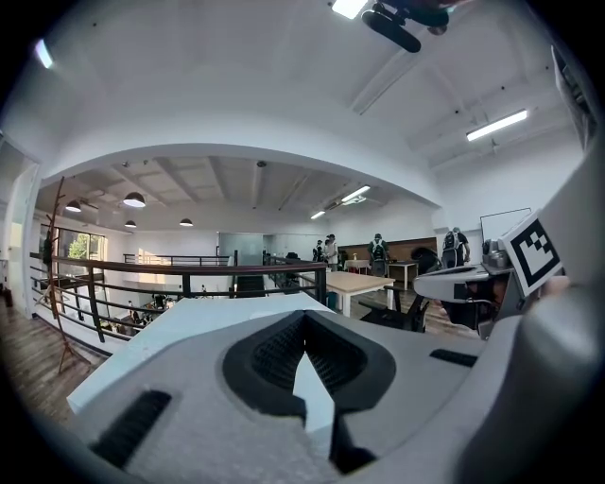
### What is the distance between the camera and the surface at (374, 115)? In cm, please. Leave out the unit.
195.7

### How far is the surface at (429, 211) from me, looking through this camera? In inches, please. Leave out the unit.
125.0

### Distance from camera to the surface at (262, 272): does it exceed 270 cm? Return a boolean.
false

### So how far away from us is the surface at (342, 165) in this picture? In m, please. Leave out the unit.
1.578

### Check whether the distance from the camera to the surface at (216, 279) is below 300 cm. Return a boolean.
false

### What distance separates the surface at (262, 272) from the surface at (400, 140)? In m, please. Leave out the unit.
3.529

